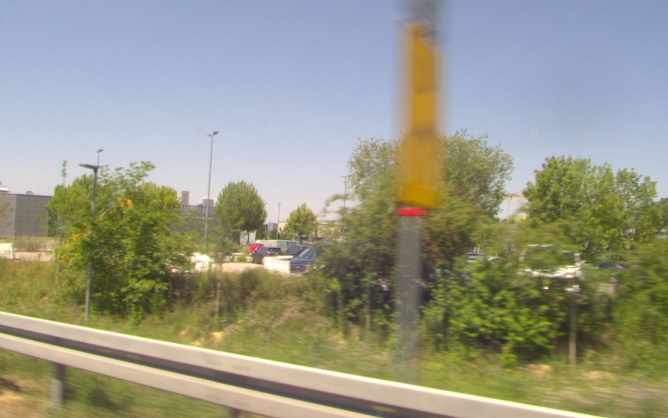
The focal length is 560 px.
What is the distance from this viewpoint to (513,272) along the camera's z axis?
12837 mm

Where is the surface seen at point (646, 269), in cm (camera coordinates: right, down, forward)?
(714, 134, 1293)

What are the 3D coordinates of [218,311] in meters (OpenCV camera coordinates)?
(-3.48, 2.97, 16.82)

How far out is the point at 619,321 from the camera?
12.7 m

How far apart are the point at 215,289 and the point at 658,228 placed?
39281 millimetres

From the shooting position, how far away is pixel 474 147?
3016 centimetres

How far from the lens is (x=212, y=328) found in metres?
16.9

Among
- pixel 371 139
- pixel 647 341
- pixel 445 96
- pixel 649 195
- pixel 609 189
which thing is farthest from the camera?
pixel 649 195

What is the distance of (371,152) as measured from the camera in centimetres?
3143

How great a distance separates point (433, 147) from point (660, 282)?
11671 mm

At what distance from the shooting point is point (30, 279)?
70.7 feet

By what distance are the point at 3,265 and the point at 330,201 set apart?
47.8 ft

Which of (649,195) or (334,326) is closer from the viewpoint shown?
(334,326)

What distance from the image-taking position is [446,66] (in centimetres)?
315

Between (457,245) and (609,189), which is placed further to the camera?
(609,189)

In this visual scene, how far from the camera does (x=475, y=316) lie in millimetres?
13404

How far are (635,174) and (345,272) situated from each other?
3778 centimetres

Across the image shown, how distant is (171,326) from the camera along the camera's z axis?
1711 centimetres

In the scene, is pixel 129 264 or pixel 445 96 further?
pixel 129 264

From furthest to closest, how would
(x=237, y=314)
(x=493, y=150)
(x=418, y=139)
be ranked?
(x=493, y=150), (x=237, y=314), (x=418, y=139)

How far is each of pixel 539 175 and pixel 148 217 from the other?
32692mm

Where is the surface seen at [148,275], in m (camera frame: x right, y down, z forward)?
(-6.32, 2.18, 18.95)

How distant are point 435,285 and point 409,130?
1399 cm
